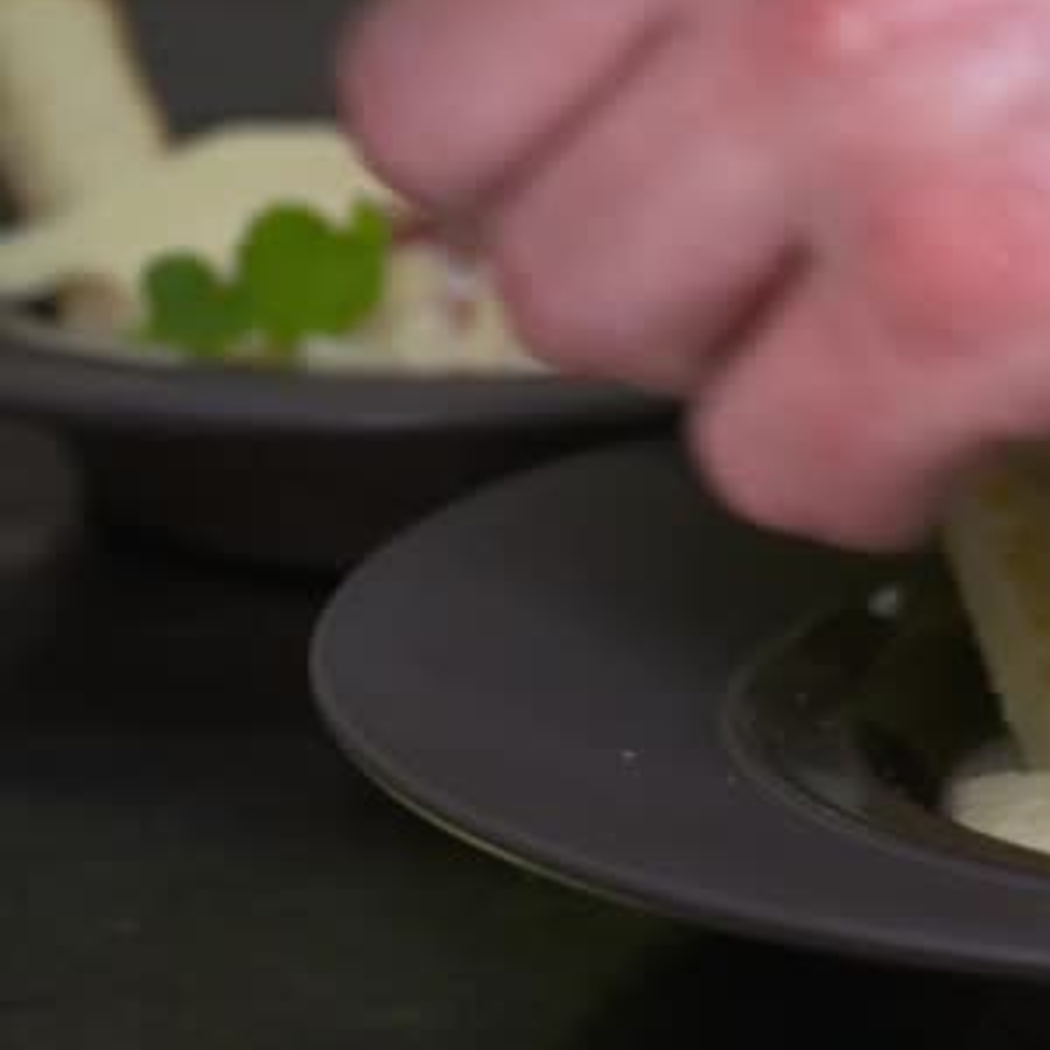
**What's the physical length of the green herb sprig at (271, 285)?**
That's around 3.9 cm.

**Need depth of the green herb sprig at (271, 285) from the camera.**
Depth: 75.5 cm.

